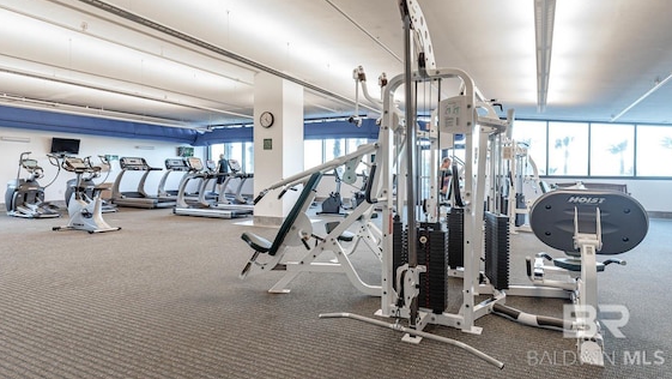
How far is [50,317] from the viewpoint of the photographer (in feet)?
9.92

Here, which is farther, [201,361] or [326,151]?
[326,151]

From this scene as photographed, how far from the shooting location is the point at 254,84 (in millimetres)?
8284

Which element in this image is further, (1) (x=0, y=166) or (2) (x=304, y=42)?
(1) (x=0, y=166)

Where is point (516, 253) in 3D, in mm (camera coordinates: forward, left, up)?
(5751, -2568, -910)

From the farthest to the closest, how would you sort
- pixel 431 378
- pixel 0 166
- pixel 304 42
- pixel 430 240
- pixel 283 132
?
1. pixel 0 166
2. pixel 283 132
3. pixel 304 42
4. pixel 430 240
5. pixel 431 378

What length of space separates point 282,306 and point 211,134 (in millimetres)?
13425

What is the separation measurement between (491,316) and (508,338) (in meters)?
0.45

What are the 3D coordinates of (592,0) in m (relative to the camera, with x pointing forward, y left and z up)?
(4.12, -2.60, 1.92)

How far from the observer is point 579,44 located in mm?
5393

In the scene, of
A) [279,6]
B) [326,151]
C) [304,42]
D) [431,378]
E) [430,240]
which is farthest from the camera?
[326,151]

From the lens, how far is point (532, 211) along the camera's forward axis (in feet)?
8.58

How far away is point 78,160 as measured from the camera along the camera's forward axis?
780cm

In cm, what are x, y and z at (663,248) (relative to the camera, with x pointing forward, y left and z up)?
(620, -499, -91)

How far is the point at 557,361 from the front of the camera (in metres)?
2.43

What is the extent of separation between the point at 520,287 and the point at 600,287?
2.97 feet

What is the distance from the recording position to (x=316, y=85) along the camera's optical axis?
8169 millimetres

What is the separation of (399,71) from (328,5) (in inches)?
120

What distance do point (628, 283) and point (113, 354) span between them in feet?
15.3

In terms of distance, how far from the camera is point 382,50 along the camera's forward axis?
245 inches

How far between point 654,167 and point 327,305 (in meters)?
12.0

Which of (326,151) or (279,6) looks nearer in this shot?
(279,6)

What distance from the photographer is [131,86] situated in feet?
31.3
